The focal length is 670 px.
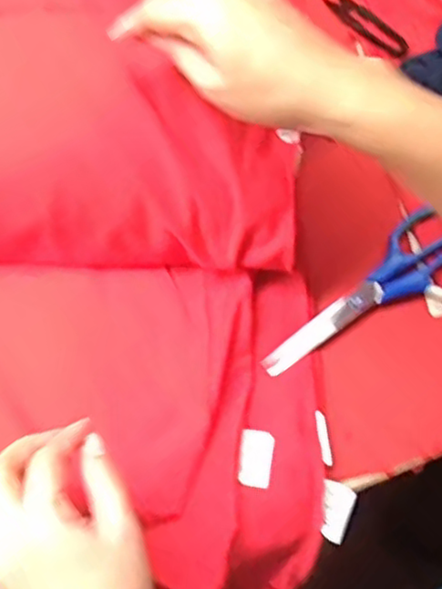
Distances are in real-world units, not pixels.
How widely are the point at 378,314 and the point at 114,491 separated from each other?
23.2 centimetres

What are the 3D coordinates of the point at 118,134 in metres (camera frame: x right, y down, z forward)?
(-0.064, -0.101, 0.416)

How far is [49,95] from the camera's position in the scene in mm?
411

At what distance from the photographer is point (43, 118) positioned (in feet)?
1.347

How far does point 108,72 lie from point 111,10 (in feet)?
0.154

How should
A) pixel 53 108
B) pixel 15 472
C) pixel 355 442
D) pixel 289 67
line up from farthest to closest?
pixel 355 442, pixel 53 108, pixel 15 472, pixel 289 67

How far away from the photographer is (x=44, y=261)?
1.622 feet

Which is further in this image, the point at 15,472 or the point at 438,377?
the point at 438,377

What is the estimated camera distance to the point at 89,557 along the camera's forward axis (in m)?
0.341

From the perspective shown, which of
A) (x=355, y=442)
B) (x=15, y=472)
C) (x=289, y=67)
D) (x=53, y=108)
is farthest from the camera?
(x=355, y=442)

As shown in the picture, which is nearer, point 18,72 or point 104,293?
point 18,72

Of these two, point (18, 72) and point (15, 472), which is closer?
point (15, 472)

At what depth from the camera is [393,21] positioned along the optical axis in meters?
0.562

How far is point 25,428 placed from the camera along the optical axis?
1.535ft

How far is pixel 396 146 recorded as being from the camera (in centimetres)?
33.3

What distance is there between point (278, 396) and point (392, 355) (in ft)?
0.292

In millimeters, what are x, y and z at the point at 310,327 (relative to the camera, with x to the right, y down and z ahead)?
(64, 23, 486)

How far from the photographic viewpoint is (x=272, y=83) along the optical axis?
0.324 m

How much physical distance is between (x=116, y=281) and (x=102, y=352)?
2.07 inches

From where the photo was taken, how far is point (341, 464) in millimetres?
463

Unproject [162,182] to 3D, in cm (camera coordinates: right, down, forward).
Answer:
(-3.7, -7.2, 42.7)

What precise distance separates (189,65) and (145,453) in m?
0.252

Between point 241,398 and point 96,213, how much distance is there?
0.522ft
